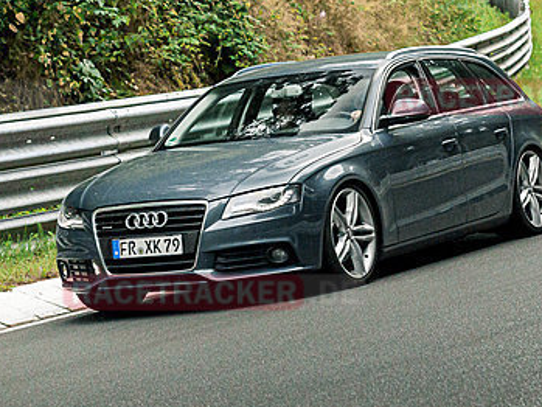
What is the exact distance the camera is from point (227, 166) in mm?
7760

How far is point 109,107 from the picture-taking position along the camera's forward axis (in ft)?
34.8

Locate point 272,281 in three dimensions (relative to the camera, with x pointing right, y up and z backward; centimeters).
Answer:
(1, -48, -760)

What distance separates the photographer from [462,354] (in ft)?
19.4

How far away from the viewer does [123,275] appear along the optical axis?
296 inches

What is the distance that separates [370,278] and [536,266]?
111 cm

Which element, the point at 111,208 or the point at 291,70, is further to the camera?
the point at 291,70

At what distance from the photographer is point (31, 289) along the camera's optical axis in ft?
28.2

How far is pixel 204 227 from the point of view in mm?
7341

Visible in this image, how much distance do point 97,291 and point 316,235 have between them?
144cm

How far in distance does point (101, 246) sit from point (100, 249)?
0.9 inches

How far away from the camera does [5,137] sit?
31.2 ft

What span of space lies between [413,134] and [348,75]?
0.69 meters

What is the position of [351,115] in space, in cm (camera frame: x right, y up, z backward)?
(56, 61, -846)

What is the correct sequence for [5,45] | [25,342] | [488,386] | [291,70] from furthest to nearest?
1. [5,45]
2. [291,70]
3. [25,342]
4. [488,386]

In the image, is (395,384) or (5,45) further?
(5,45)

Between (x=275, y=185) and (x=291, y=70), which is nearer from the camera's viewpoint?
(x=275, y=185)

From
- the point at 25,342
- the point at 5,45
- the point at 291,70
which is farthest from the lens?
the point at 5,45

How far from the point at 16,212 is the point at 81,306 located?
1801 mm

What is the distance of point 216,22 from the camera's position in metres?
15.6

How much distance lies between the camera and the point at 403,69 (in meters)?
9.19

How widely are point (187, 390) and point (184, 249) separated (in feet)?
6.05

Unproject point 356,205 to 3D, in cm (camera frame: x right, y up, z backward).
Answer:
(55, -1, -794)
